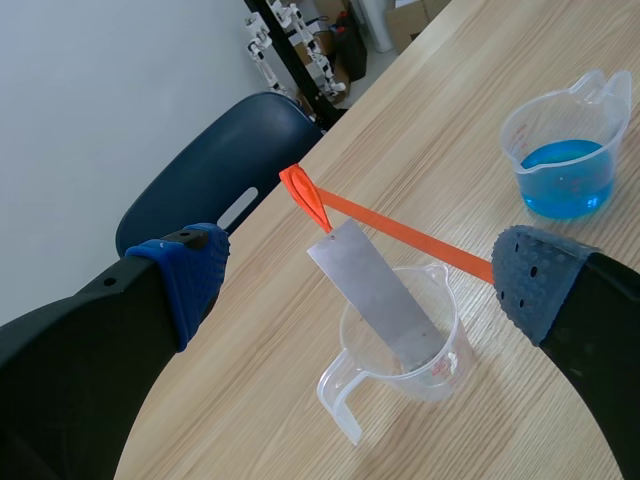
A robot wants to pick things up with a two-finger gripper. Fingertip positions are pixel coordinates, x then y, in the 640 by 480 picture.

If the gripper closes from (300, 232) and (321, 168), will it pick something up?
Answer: Yes

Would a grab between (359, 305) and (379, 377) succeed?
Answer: No

